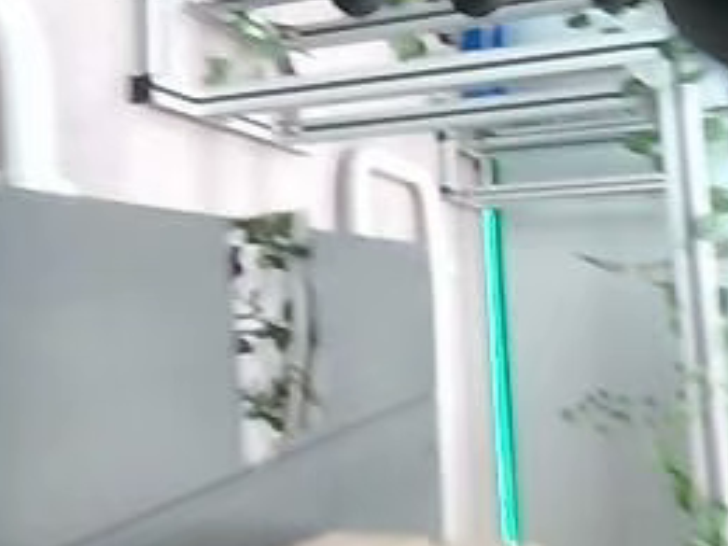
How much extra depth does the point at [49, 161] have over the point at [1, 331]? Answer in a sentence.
I'd say 0.694 metres.
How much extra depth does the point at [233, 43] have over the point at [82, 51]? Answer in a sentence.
I'd say 0.250 metres.
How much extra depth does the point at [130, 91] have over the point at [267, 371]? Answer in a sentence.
I'd say 0.653 metres.
